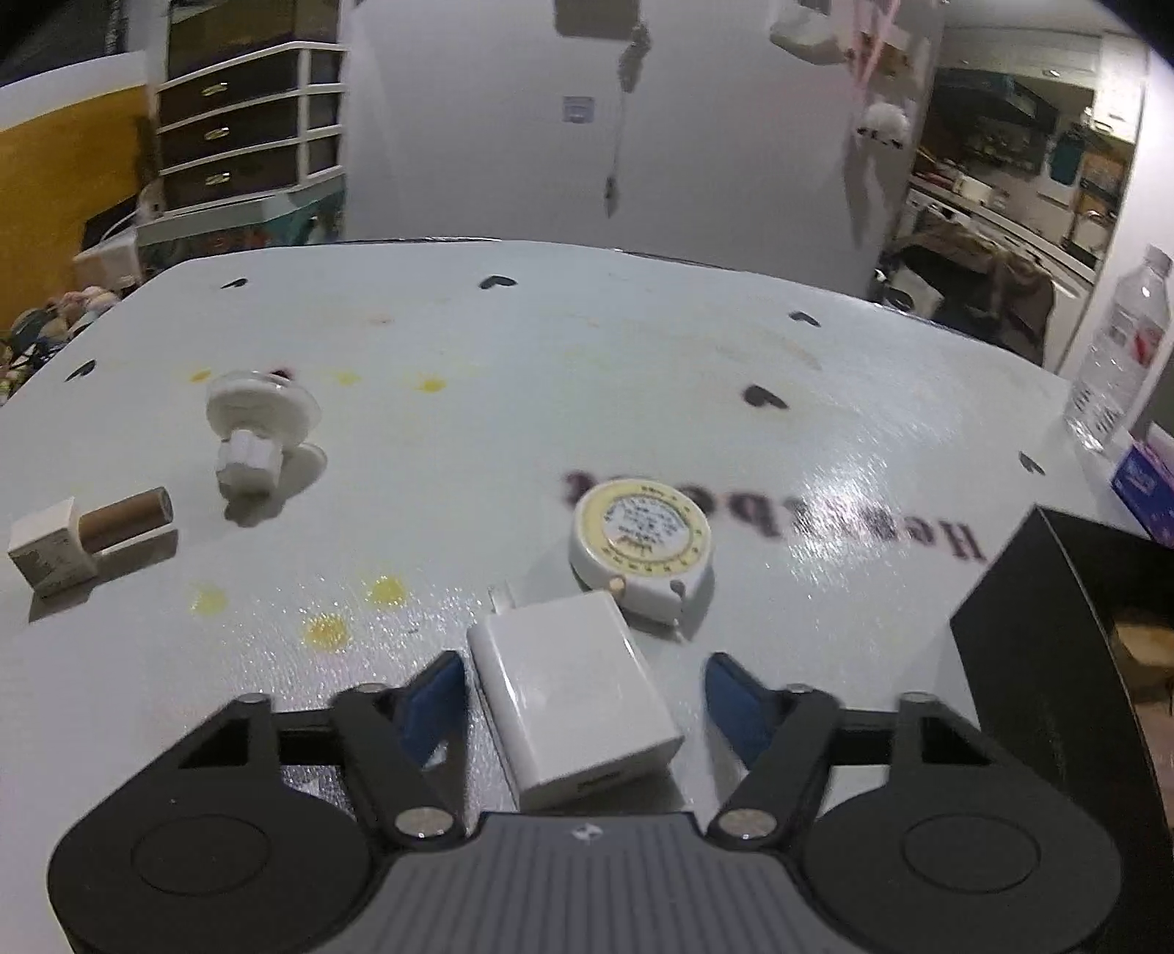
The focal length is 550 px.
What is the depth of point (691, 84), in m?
0.74
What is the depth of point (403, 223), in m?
0.96
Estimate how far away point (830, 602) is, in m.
0.20
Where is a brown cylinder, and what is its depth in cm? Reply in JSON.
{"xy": [128, 519], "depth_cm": 16.7}
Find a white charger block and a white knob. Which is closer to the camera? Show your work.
White charger block: at (573, 696), depth ≈ 13.0 cm
White knob: at (257, 425), depth ≈ 19.7 cm
Depths: 13.0 < 19.7
Closer: white charger block
